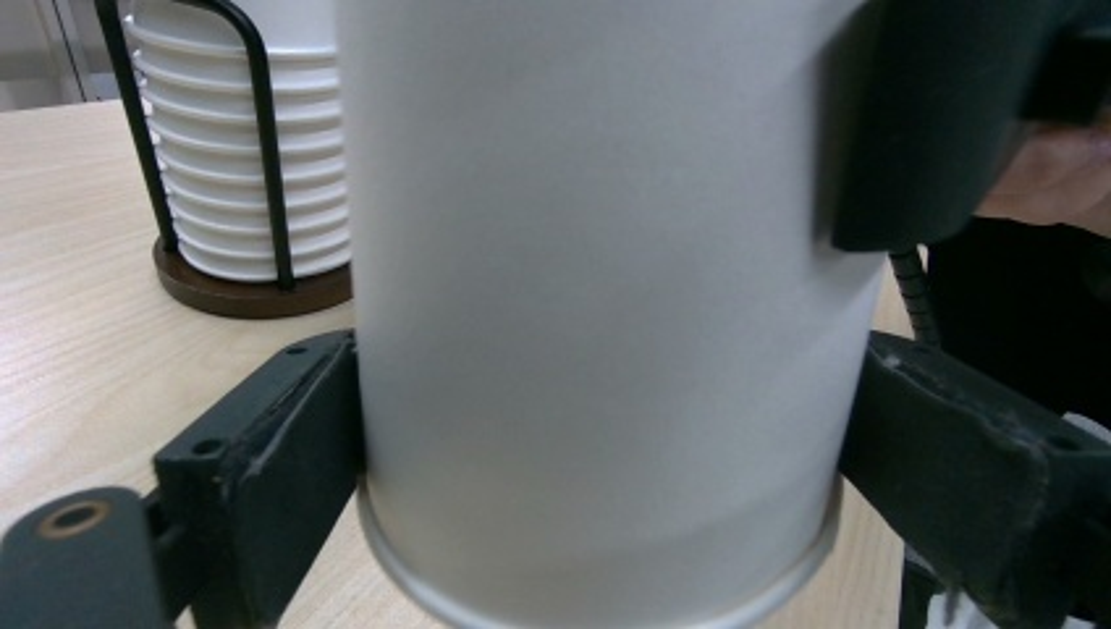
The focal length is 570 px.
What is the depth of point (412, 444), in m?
0.070
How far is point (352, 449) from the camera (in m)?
0.086
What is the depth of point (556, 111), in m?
0.049
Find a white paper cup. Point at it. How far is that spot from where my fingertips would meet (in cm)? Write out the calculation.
Where the fingertips would meet: at (603, 352), depth ≈ 11.4 cm
White paper cup: at (614, 307), depth ≈ 5.5 cm
Ahead = object depth − fingertip depth = 5.5 − 11.4 = -5.9 cm
Right of the fingertips ≈ -0.4 cm
Down from the fingertips ≈ -0.8 cm
Straight-line distance = √(ahead² + right² + down²) = √((-5.9)² + (-0.4)² + (-0.8)²) = 6.0 cm
